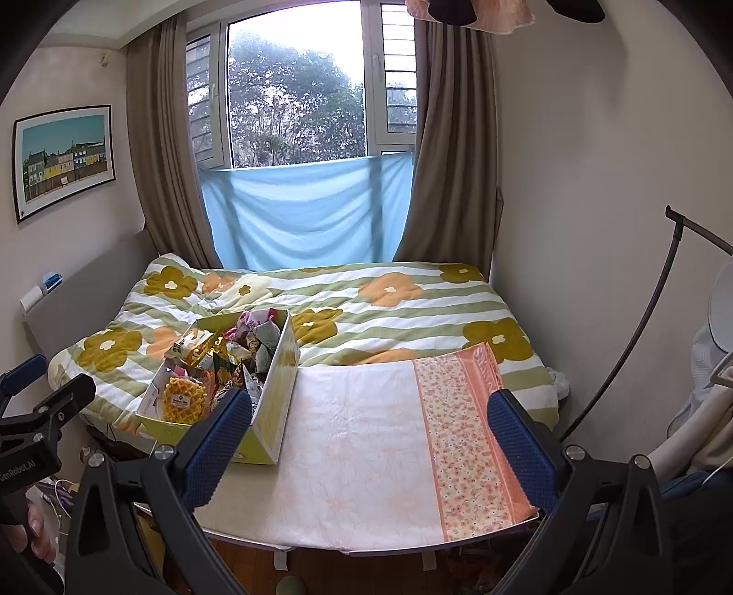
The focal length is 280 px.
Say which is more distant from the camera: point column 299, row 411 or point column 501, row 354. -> point column 501, row 354
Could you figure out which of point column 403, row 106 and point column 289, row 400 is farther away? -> point column 403, row 106
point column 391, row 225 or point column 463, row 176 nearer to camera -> point column 463, row 176
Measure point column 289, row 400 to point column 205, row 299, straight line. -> 3.3 ft
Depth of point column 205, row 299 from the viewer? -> 4.1 ft
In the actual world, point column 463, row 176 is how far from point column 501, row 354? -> 3.2 ft
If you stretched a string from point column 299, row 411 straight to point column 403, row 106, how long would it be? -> 5.4 ft
